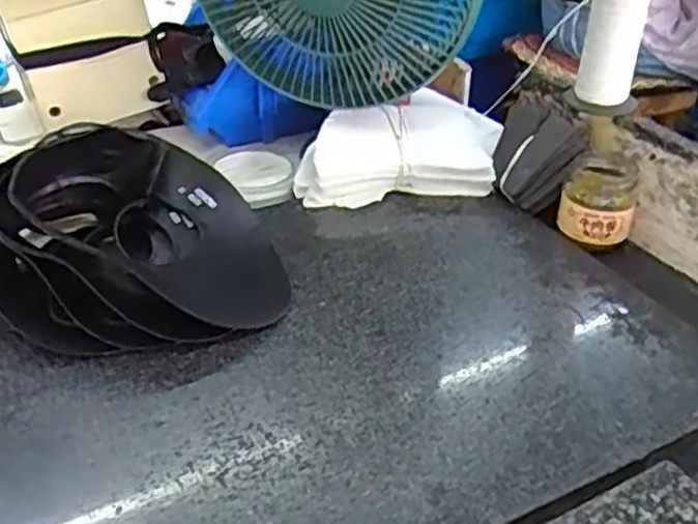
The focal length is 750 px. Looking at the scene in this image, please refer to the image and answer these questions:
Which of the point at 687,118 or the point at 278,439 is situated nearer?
the point at 278,439

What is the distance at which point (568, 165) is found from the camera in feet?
2.142

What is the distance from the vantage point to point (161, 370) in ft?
1.604

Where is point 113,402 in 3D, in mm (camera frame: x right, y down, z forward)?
(-147, 87, 465)

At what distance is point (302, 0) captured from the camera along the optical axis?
62.4 cm

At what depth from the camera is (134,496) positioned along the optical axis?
0.403m

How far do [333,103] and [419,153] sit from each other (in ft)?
0.297

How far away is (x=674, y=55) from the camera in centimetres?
164.4

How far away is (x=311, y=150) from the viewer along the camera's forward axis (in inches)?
27.56

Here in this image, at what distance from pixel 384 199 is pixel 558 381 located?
265 millimetres

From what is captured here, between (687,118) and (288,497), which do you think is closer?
(288,497)

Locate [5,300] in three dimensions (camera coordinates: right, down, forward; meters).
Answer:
(-0.253, 0.029, 0.550)

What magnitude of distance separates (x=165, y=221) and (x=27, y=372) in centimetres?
17.2

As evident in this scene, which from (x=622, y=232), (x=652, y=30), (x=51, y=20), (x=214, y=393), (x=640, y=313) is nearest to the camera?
(x=214, y=393)

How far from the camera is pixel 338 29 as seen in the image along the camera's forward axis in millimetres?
610

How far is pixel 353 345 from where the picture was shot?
511 mm

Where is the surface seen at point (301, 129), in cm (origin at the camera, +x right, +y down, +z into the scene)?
(-5.3, -14.8, 83.9)

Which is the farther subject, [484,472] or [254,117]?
[254,117]

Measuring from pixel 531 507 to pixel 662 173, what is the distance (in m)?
0.337

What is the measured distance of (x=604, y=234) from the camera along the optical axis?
0.625 metres

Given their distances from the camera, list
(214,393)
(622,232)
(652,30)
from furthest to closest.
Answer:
(652,30) → (622,232) → (214,393)

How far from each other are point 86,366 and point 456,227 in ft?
1.075

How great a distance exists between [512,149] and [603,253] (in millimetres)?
124
